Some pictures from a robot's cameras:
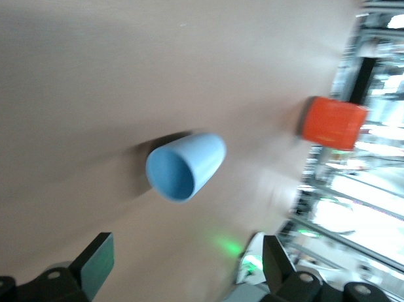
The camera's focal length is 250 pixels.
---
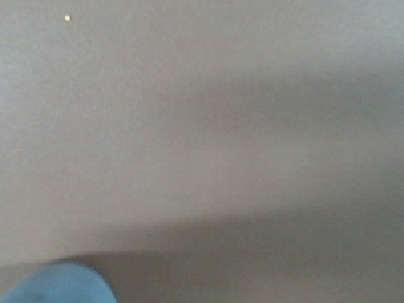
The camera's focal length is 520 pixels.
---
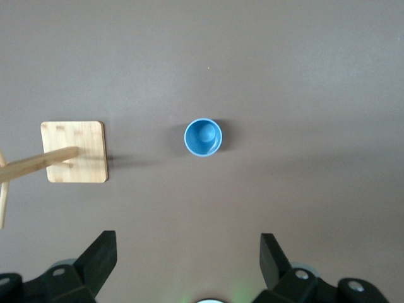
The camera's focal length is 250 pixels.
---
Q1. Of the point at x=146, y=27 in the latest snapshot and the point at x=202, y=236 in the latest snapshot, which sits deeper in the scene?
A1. point at x=202, y=236 in the latest snapshot

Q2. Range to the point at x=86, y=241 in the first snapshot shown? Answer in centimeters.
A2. 30.4

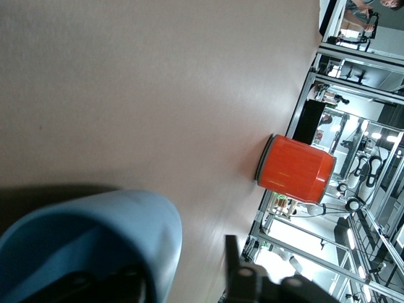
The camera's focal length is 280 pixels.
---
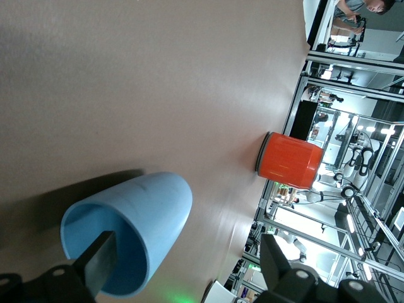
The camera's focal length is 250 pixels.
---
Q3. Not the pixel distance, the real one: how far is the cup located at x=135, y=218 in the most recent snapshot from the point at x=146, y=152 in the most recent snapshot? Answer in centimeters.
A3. 9.9

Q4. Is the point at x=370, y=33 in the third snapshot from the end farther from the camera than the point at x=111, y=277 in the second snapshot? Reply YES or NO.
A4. YES.

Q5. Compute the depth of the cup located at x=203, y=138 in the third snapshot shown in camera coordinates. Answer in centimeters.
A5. 61.2

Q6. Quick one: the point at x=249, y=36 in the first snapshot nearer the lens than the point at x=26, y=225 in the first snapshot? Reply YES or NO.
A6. NO.

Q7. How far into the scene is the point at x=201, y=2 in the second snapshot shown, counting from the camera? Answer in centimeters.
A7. 26.4

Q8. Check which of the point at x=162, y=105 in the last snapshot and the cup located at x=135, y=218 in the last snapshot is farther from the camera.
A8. point at x=162, y=105 in the last snapshot

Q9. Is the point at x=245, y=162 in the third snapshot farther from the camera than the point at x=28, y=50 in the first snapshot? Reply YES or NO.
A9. YES.

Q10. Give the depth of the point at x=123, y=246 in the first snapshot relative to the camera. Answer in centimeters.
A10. 36.3

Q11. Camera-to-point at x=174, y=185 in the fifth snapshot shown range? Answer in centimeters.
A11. 23.2

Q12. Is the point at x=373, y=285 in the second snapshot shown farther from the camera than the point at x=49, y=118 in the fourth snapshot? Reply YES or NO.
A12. YES.

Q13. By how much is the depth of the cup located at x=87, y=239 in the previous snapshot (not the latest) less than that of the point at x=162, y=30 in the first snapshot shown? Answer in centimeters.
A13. 11.0

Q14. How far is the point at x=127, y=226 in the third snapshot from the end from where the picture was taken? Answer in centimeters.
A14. 67.4

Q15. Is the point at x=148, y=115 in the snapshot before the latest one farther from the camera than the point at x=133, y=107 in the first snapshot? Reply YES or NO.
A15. NO.

